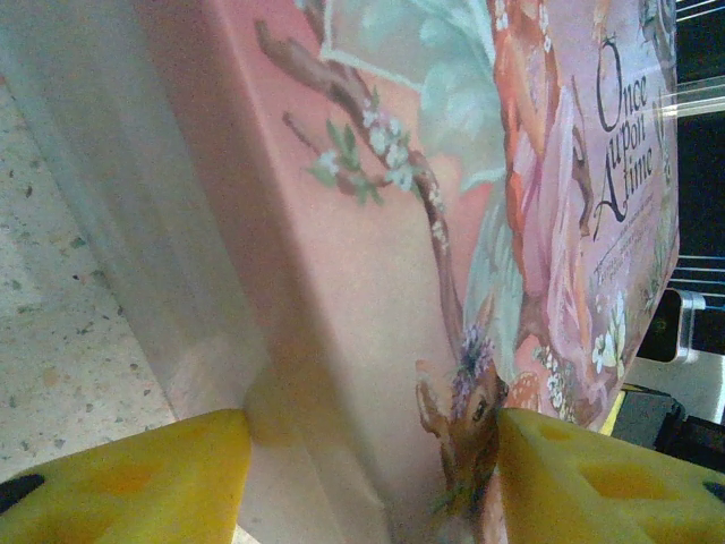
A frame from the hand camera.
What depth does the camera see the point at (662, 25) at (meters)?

about 0.18 m

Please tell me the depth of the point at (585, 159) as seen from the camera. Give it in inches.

about 5 in

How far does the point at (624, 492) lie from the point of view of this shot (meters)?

about 0.07 m

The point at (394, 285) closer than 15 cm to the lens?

yes

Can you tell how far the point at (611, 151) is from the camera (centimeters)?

about 14 cm

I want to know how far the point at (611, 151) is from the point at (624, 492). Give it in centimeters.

about 11 cm

